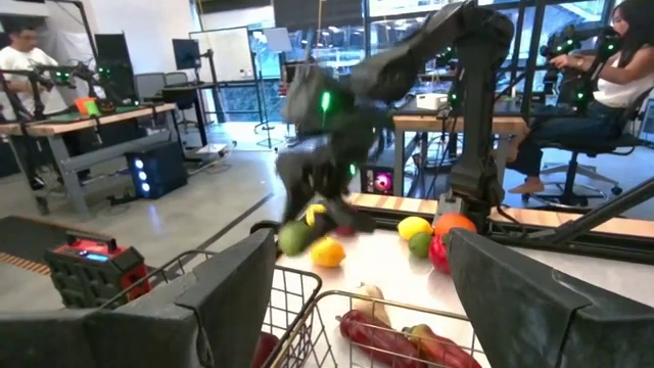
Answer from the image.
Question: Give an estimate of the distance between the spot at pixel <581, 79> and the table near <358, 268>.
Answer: 2.14 meters.

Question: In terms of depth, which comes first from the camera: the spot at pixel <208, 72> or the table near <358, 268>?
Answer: The table near <358, 268>.

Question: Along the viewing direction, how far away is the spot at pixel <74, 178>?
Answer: 2.89 meters.

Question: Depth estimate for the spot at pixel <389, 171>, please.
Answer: 2.35 meters.

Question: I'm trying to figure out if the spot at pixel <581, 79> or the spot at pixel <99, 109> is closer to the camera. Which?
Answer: The spot at pixel <581, 79>.

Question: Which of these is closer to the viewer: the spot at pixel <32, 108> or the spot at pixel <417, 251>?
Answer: The spot at pixel <417, 251>.

